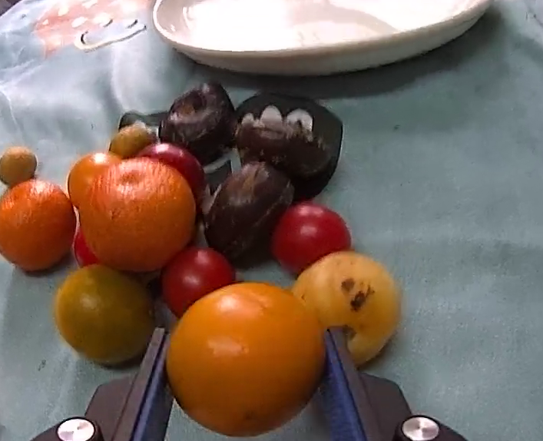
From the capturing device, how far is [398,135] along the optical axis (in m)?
0.225

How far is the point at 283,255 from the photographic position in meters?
0.180

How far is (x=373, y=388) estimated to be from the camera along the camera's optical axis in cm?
9.2

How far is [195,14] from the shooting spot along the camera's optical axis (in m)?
0.353

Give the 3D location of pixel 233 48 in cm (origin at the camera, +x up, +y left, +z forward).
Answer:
(9.4, 2.0, 24.7)

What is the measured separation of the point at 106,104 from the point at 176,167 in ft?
0.461

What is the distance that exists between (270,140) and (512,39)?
0.183 metres

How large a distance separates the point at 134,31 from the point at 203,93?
0.629 ft

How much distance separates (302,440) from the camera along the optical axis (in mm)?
142

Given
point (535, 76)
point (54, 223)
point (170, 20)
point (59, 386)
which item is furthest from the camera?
point (170, 20)

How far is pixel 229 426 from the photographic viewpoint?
10.3cm

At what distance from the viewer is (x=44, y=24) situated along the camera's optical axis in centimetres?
45.5

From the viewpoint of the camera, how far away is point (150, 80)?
315mm

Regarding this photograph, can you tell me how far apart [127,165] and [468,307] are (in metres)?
0.138

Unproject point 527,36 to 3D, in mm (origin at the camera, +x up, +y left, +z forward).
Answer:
(115, -162, 251)

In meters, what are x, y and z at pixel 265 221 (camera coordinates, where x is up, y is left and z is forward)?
(0.000, 0.002, 0.181)

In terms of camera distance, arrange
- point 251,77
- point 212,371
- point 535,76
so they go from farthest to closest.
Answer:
point 251,77 > point 535,76 > point 212,371

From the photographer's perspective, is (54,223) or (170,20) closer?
(54,223)

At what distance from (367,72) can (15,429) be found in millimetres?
262

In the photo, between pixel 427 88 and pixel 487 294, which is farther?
pixel 427 88

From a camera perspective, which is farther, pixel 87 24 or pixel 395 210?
pixel 87 24

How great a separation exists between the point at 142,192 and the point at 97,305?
1.75 inches

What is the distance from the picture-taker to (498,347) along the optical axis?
0.145 meters
